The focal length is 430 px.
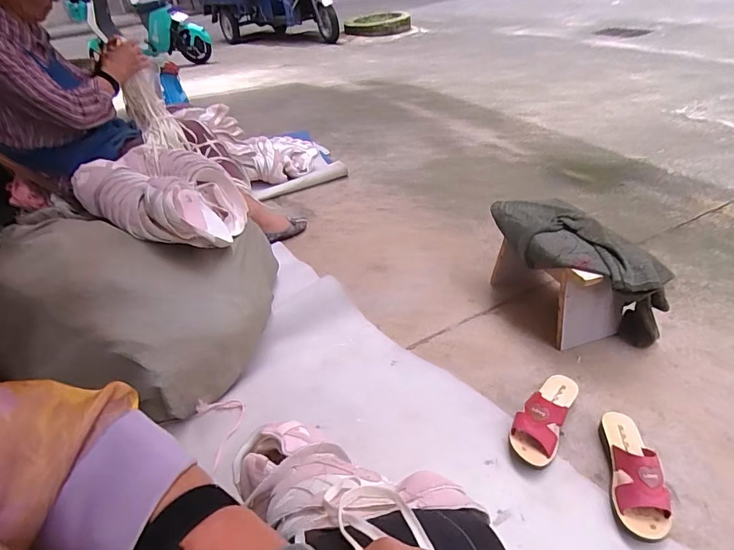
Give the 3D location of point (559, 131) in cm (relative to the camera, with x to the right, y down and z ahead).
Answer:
(95.4, -71.5, 214.0)

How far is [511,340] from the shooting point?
1.06 meters

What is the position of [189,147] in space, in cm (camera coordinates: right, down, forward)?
(-52.3, -37.5, 126.6)

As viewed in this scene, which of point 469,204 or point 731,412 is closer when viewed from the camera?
point 731,412

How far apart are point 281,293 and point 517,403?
674 mm

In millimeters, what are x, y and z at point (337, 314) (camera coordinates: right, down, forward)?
(-81, 108, 1164)

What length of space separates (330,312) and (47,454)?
0.93 metres

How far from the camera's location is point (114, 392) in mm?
290

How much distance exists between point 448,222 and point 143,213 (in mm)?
991

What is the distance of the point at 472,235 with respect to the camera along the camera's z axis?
1463 mm

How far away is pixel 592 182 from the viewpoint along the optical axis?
1.72m

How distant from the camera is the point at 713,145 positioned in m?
1.97

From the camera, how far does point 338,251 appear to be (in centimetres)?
147.1

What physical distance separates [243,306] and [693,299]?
1.16 metres

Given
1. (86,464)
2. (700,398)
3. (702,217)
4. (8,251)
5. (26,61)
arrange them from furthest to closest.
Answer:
(702,217)
(26,61)
(700,398)
(8,251)
(86,464)

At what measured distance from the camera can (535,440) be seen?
31.78 inches

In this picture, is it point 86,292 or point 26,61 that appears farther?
point 26,61

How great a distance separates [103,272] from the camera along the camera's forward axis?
897 millimetres

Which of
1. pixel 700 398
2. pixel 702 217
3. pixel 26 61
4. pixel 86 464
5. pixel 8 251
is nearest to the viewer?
pixel 86 464

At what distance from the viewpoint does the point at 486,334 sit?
1078 mm

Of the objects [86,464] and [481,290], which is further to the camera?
[481,290]

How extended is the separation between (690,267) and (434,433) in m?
0.95

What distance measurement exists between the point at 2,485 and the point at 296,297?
97.0 centimetres
